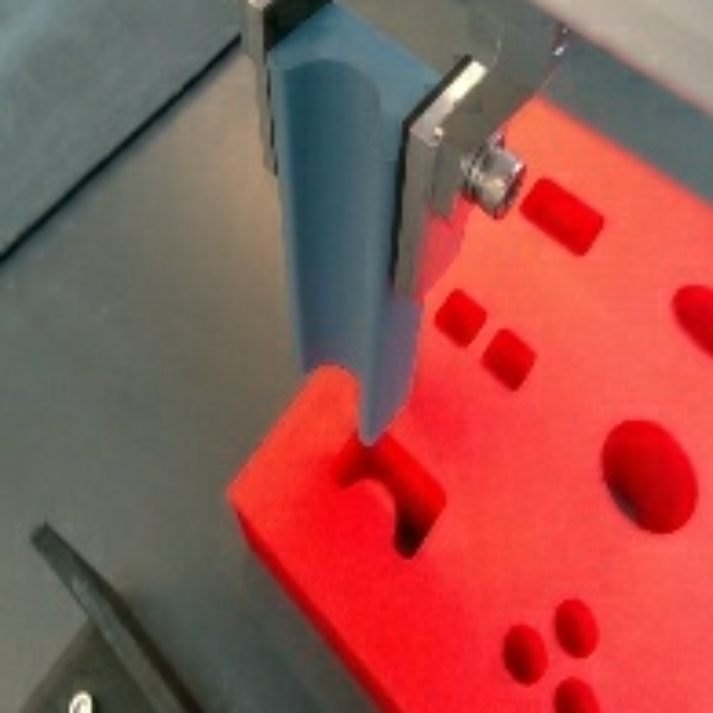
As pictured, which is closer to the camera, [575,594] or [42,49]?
[575,594]

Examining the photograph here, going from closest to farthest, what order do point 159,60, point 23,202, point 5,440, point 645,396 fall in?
point 645,396, point 5,440, point 23,202, point 159,60

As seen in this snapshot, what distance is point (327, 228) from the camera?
156 millimetres

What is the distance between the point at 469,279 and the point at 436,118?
16.0cm

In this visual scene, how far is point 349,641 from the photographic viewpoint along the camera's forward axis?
203mm

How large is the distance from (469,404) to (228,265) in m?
0.159

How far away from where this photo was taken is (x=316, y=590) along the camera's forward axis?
20.9 cm

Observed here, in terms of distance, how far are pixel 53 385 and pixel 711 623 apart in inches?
11.95

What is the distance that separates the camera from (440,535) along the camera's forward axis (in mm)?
217

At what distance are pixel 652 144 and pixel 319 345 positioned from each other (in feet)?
0.924

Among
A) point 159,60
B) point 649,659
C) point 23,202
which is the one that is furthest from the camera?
point 159,60

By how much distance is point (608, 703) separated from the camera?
0.196m

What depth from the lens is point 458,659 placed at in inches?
7.90

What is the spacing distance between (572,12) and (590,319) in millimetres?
197

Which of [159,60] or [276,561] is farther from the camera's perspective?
[159,60]

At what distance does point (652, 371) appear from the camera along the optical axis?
244 mm

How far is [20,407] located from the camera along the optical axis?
29.1cm

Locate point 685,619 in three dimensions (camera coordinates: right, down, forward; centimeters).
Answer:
(11.4, 6.8, 20.6)

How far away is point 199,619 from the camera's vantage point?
0.252 meters

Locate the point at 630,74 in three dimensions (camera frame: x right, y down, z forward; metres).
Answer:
(0.187, -0.144, 0.389)

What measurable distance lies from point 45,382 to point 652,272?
0.999 feet

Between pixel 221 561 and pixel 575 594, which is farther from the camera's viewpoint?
pixel 221 561

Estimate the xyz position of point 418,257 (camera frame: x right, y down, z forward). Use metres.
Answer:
(0.014, -0.016, 0.125)
